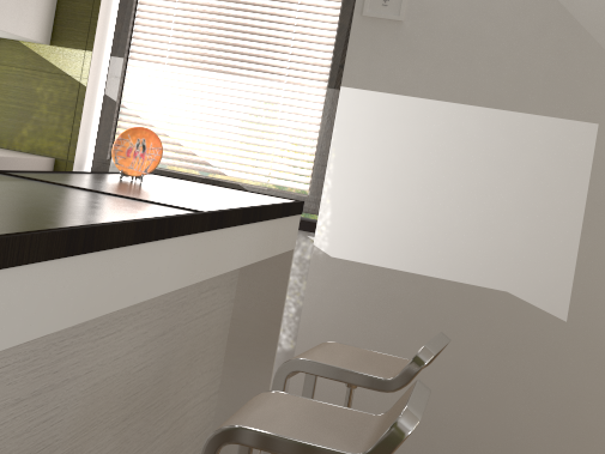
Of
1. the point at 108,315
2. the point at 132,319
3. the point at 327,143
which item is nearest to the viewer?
the point at 108,315

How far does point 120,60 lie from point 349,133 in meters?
1.27

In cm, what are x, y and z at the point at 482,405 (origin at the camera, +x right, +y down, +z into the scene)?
(76, 76, 472)

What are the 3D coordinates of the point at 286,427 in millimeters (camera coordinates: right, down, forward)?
(-37, 436, 2368)

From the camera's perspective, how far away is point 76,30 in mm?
5090

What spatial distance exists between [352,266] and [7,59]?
6.57ft

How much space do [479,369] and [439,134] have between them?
3.36 ft

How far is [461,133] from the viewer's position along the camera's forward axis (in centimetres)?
468

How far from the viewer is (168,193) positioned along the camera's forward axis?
3379 millimetres

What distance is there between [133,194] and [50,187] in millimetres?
327

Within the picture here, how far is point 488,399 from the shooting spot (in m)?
4.72

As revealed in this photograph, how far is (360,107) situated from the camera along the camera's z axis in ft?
15.6

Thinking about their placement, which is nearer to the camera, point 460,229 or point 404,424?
point 404,424

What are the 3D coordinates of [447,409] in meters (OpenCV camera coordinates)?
(0.62, 0.78, 4.75)

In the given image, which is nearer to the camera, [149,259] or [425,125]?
[149,259]

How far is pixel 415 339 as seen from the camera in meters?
4.76

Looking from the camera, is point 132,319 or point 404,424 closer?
point 404,424

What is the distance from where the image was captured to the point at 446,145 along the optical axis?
4696 millimetres

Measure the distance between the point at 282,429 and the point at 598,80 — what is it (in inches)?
110

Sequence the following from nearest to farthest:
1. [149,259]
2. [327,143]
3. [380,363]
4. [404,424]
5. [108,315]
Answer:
[404,424] → [149,259] → [108,315] → [380,363] → [327,143]

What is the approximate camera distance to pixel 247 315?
14.2ft

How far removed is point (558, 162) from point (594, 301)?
598 millimetres

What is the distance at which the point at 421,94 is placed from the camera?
185 inches
